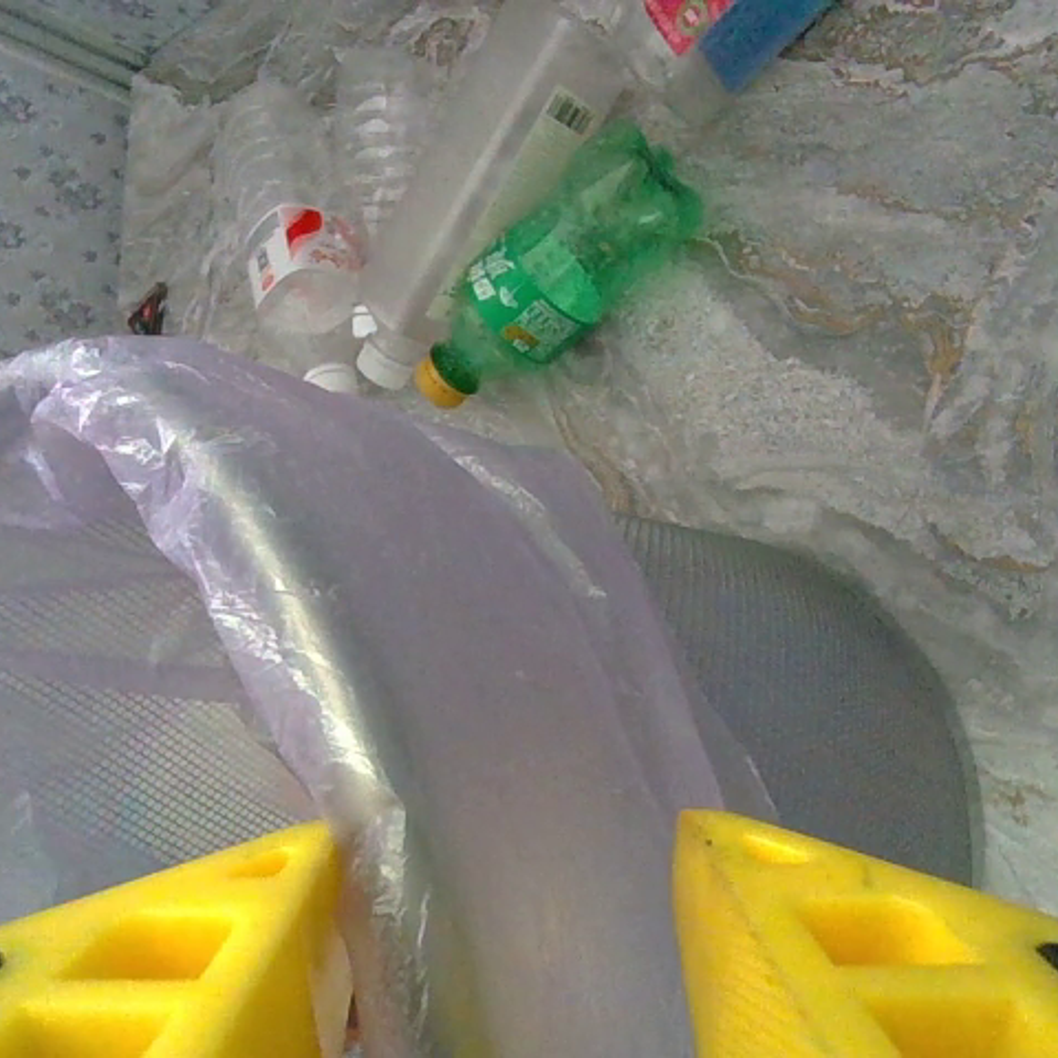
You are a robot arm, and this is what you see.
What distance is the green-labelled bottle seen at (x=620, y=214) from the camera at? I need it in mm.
I'd estimate 362 mm.
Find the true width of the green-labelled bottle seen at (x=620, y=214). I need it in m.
0.057 m wide.
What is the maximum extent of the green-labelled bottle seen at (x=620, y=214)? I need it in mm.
I'd say 162 mm.
